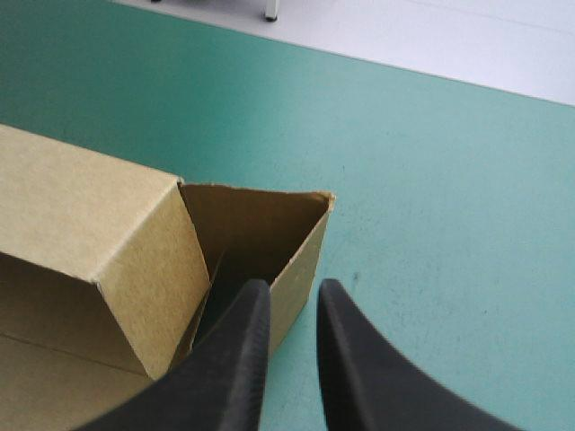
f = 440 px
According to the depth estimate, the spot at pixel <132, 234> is 28 centimeters from the camera.
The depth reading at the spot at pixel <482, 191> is 55 centimeters.
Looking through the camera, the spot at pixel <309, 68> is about 66 centimeters away.
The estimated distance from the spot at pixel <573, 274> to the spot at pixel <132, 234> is 47 centimeters.
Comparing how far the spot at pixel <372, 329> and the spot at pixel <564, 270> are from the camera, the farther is the spot at pixel <564, 270>.
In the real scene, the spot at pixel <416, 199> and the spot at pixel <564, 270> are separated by 17 centimeters, point to point.
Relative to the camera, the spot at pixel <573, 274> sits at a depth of 49 centimeters.
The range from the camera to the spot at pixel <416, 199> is 53 centimeters.
